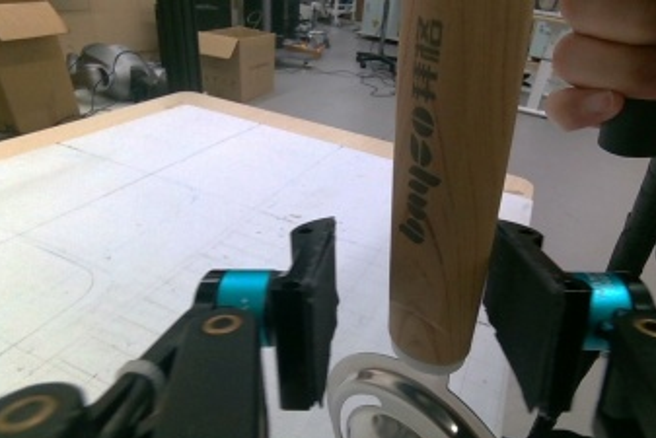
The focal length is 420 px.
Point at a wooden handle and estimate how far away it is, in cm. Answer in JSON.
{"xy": [464, 37], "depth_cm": 6.9}
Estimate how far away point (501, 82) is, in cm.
7.3
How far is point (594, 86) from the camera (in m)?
0.164
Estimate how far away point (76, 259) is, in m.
0.311
